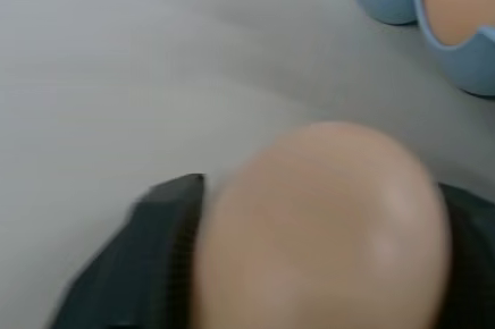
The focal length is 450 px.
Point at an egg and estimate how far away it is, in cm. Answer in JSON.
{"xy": [321, 266], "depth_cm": 6.5}
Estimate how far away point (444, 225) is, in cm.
7.6
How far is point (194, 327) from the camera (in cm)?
7.3
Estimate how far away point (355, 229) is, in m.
0.068
